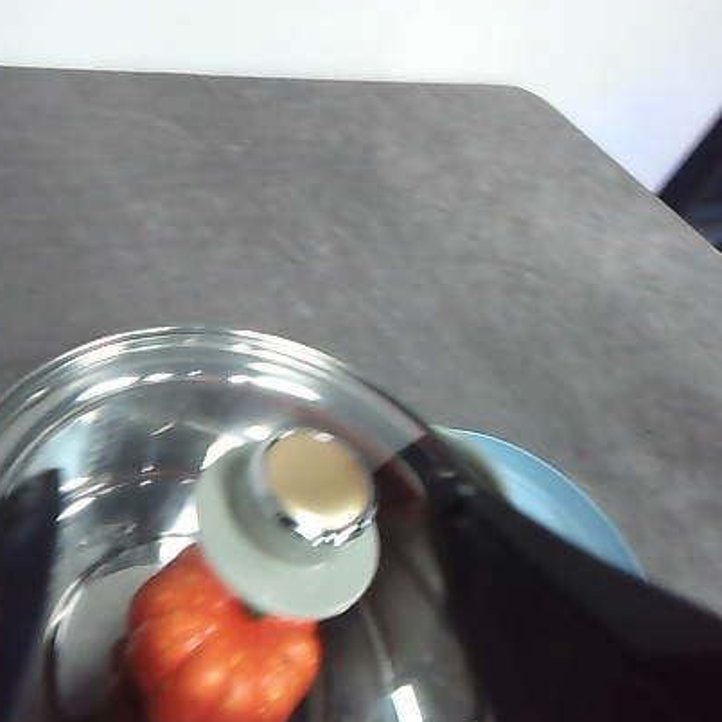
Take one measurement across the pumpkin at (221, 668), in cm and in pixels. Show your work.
Real size ≈ 7.4 cm
Endpoints: (132, 612), (291, 713)
Size in pixels = √((291 − 132)² + (713 − 612)²) = 188 px
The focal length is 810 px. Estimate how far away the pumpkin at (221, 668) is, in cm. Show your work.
Depth = focal length × real size ÷ size in pixels = 810 × 7.4 ÷ 188 = 31.9 cm
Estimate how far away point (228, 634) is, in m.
0.314
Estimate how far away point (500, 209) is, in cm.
86.6
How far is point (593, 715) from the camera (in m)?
0.084
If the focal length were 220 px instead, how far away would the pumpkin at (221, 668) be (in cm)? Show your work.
Depth = focal length × real size ÷ size in pixels = 220 × 7.4 ÷ 188 = 8.7 cm
